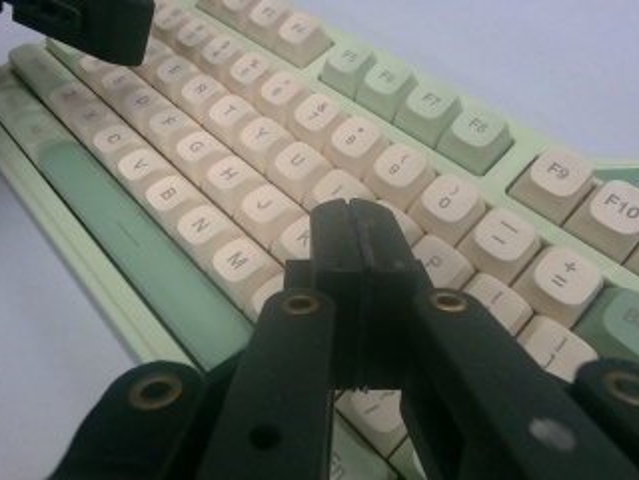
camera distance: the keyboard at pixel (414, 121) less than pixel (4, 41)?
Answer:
Yes
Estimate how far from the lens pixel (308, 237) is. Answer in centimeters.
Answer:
~13.2 centimeters
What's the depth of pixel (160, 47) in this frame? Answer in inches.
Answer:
~7.4 inches
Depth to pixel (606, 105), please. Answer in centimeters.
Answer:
~19.4 centimeters
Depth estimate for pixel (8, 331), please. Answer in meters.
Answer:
~0.156 meters
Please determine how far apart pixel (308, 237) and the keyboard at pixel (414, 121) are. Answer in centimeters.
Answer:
~5.6 centimeters
